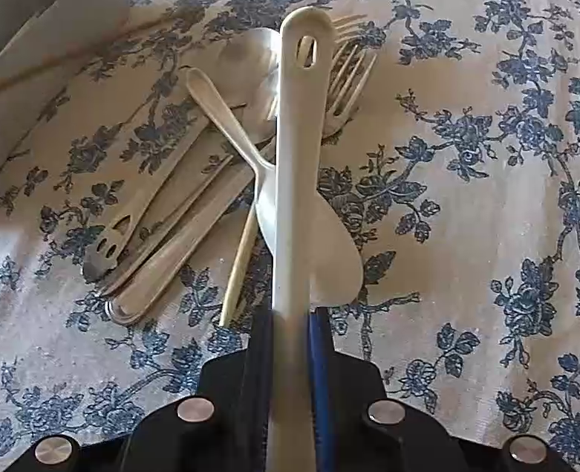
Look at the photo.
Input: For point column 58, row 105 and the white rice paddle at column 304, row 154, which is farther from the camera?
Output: point column 58, row 105
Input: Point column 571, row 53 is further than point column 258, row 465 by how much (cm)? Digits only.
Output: 16.5
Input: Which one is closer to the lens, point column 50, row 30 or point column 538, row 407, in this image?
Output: point column 538, row 407
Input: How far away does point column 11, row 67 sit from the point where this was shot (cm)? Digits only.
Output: 22.1
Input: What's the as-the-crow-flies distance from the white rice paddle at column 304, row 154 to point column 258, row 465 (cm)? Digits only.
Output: 7.8
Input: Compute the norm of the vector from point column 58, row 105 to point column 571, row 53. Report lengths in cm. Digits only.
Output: 33.6
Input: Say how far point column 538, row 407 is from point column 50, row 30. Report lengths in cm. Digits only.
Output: 32.4
